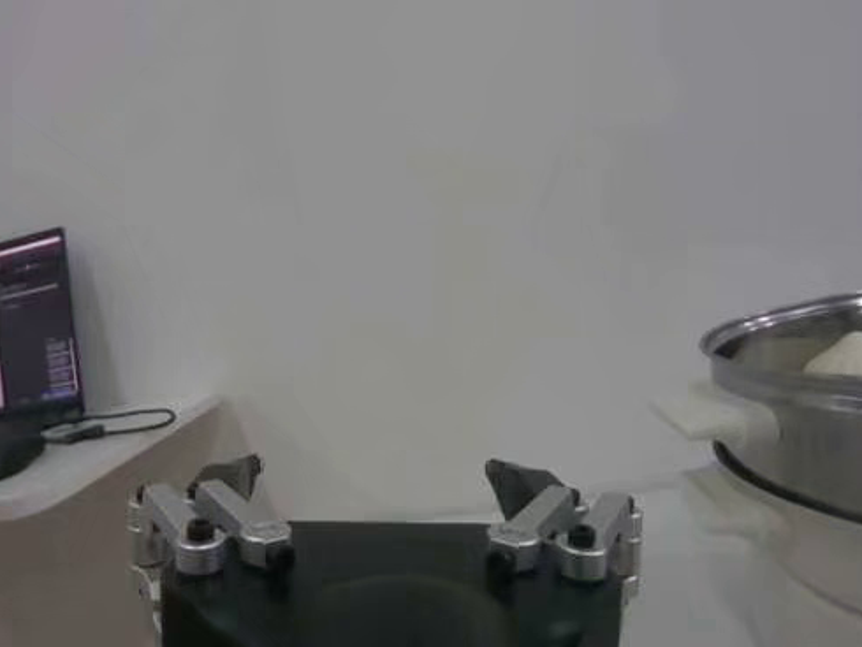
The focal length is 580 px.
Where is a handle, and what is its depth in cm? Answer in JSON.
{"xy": [704, 412], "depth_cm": 34.3}
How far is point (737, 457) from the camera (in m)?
0.363
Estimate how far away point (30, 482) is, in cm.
48.8
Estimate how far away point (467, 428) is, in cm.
70.7
